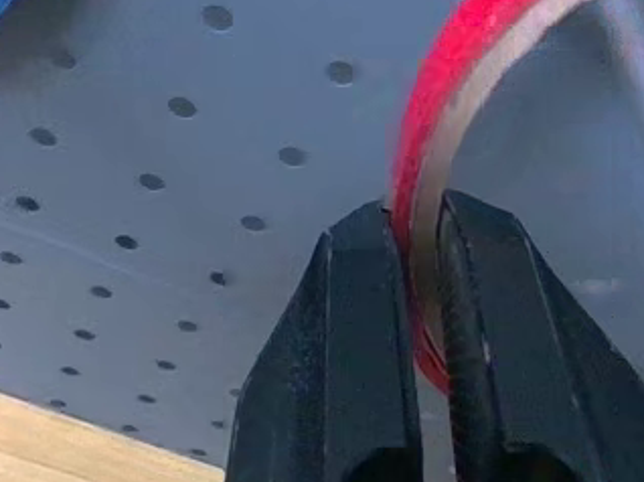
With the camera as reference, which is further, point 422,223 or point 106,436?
point 106,436

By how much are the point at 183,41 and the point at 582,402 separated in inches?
4.10

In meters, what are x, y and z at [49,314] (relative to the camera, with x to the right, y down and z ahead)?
(-0.079, 0.021, 0.236)

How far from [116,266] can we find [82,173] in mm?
37

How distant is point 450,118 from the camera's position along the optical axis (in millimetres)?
88

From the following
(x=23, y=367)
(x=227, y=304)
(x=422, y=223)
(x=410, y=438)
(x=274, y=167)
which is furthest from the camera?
(x=23, y=367)

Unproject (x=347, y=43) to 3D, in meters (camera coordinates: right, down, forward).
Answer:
(0.005, -0.035, 0.141)

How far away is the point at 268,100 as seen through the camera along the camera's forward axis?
154 mm

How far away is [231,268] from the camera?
203 millimetres

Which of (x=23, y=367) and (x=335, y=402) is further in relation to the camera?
(x=23, y=367)

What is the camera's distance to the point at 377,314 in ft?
0.248

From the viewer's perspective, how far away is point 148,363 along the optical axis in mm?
247

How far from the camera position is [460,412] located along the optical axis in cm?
7.5

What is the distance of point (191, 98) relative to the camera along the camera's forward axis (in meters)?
0.156

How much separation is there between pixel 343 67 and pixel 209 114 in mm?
31

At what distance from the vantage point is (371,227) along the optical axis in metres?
0.086

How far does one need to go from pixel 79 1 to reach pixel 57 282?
0.101 m

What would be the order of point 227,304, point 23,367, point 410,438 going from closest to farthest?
point 410,438, point 227,304, point 23,367

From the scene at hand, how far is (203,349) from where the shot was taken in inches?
9.37

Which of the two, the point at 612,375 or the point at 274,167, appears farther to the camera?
the point at 274,167

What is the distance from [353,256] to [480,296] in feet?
0.045

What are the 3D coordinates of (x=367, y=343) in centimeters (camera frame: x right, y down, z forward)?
(0.4, 0.9, 7.3)
